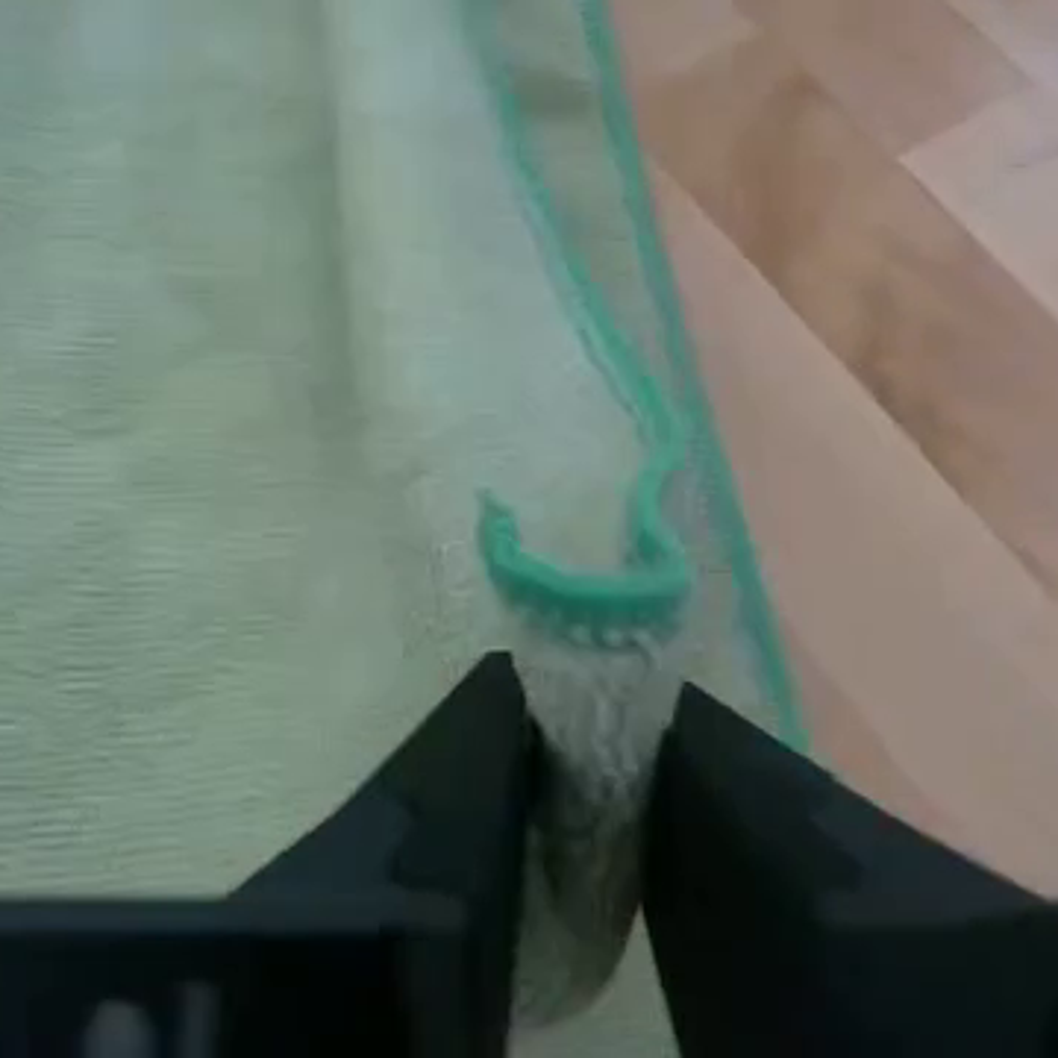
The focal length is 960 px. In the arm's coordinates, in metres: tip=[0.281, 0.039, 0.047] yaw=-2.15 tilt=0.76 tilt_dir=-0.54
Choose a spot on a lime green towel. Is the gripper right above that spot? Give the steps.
Lime green towel: pixel (224, 354)
Spot straight below the gripper: (564, 773)
Offset right in the image ≈ -0.065 m
Offset up in the image ≈ 0.078 m
Image right, in the arm's axes = (cos(yaw), sin(yaw)) = (cos(-2.15), sin(-2.15)) = (-0.547, -0.837)
Image up, in the arm's axes = (-sin(yaw), cos(yaw)) = (0.837, -0.547)
Move = offset right × image right + offset up × image up = -0.065 × (-0.547, -0.837) + 0.078 × (0.837, -0.547) = (0.101, 0.012) m
Goal = tip + move = (0.281, 0.039) + (0.101, 0.012) = (0.382, 0.051) m
Length of the move = √(0.101² + 0.012²) = 0.102 m
Lined up (within 0.02 m)? 0.102 ≥ 0.02, so no
